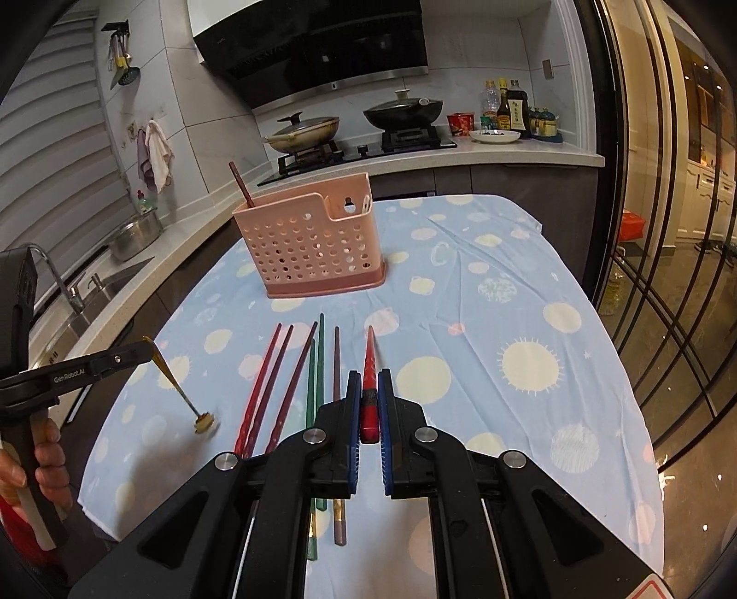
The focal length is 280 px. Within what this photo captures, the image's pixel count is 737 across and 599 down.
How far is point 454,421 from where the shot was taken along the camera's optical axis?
0.222 meters

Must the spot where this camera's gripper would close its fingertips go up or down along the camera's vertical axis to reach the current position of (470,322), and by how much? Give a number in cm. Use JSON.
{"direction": "up", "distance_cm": 2.2}

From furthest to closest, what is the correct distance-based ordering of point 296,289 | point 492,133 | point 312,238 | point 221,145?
point 221,145
point 492,133
point 296,289
point 312,238

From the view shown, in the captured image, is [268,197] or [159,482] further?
[268,197]

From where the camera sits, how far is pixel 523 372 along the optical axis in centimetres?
24.2

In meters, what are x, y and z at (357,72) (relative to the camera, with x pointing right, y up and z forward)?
(-0.058, 1.094, 0.980)

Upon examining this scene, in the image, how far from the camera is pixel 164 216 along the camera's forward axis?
979 millimetres

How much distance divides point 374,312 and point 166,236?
928mm

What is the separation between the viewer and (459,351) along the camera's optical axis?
28.0 cm

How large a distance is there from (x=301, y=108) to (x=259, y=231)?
1.246 metres

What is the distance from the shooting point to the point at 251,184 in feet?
3.548

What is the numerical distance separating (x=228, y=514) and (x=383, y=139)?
125.6 centimetres

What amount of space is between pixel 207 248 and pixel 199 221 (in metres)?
0.141

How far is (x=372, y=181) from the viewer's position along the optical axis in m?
0.862

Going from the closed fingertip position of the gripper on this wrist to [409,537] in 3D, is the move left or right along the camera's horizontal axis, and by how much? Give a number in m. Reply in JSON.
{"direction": "right", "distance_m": 0.027}

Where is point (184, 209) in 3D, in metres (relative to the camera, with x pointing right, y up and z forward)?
(-0.771, 0.418, 0.954)

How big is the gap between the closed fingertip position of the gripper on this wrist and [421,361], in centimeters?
16.0

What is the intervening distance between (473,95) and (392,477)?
1.543 meters

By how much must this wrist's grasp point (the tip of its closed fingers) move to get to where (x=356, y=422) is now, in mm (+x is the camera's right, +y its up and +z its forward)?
(-5, 2, -45)

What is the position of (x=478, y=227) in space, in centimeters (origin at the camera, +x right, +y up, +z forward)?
(19.6, 14.8, 47.7)

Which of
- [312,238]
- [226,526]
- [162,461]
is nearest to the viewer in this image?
[226,526]

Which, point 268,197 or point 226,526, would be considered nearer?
point 226,526

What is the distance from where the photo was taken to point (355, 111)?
116.9 centimetres

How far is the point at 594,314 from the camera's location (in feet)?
0.889

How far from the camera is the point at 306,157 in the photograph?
3.549 feet

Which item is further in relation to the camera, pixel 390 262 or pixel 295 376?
pixel 390 262

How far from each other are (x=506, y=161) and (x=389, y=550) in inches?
38.11
